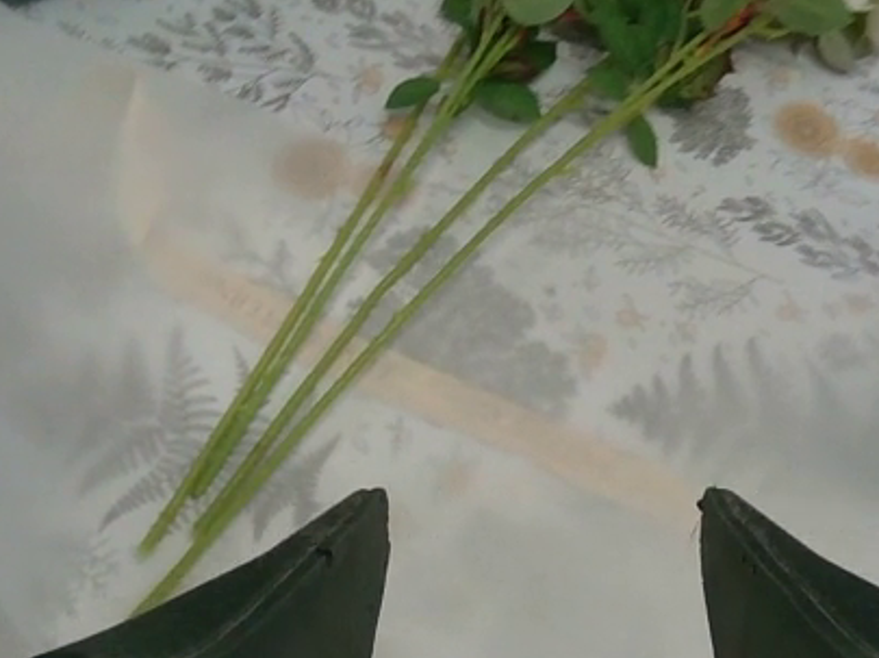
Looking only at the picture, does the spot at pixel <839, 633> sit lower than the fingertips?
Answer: yes
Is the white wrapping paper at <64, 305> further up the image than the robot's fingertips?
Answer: yes
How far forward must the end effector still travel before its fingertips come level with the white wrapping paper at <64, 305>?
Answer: 8.4 inches
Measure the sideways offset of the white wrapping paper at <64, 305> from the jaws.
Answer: 9.1 inches to the left
